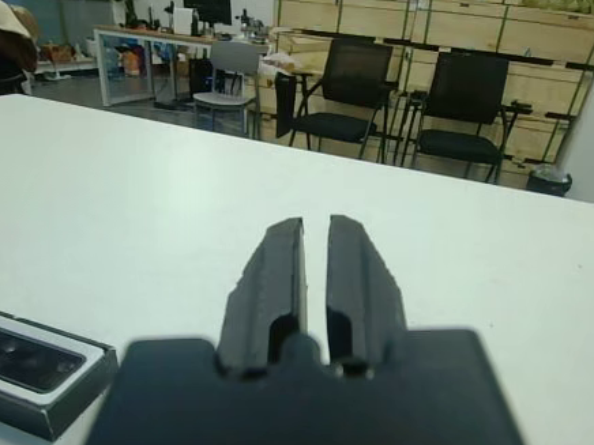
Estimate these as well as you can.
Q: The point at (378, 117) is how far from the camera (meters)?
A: 2.687
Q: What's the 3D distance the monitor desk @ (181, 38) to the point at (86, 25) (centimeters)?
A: 219.6
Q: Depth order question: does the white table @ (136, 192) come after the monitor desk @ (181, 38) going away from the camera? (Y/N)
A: N
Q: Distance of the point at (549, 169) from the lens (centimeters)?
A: 240.2
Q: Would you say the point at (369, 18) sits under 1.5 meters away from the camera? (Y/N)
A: N
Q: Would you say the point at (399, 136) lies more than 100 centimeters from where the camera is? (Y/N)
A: Y
